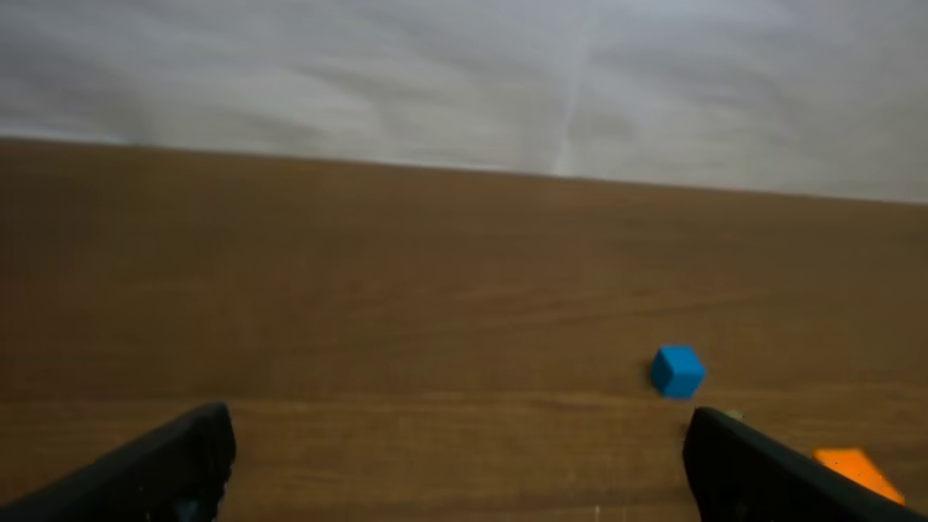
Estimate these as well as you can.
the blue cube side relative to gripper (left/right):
right
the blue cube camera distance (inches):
13.3
